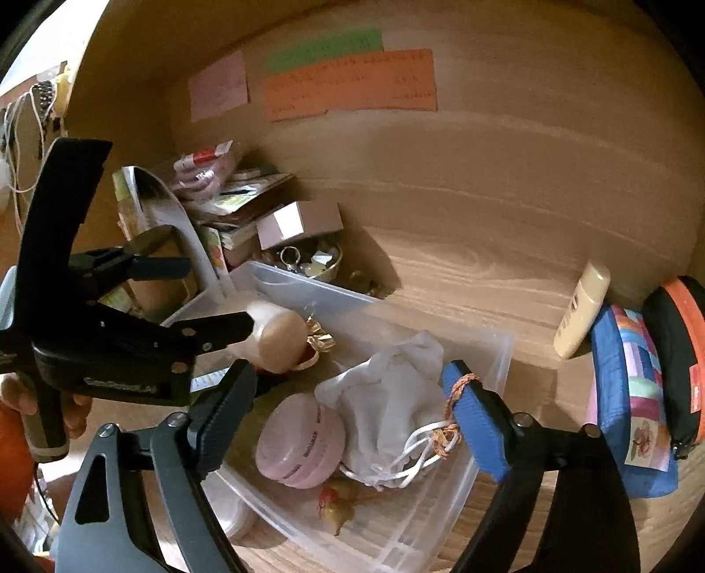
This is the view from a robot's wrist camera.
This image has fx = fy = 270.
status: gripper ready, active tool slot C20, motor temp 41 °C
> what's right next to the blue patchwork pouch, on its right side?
A black pouch with orange trim is to the right of it.
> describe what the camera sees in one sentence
A gripper reaches over a clear plastic bin of small items, including a grey drawstring bag and a pink round container, on a wooden surface with pouches and clutter around it, while another black gripper device is held at the left.
> Using depth, how far is pixel (528,303) from pixel (222,355)? Measure in cm. Round it. Number only.
34
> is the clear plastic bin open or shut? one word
Open
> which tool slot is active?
The active tool slot is C20.
